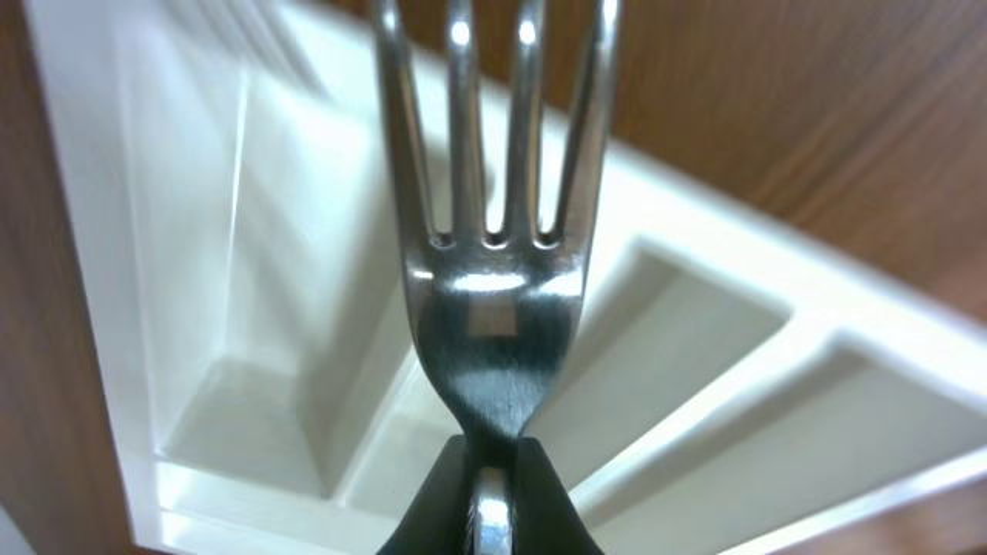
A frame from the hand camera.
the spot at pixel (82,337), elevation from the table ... 0 cm
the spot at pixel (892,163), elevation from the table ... 0 cm
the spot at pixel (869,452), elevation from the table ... 4 cm
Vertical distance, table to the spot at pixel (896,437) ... 3 cm
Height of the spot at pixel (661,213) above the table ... 5 cm
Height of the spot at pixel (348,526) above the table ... 3 cm
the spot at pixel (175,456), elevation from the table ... 4 cm
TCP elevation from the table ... 11 cm
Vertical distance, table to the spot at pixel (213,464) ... 4 cm
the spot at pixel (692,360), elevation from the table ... 3 cm
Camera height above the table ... 16 cm
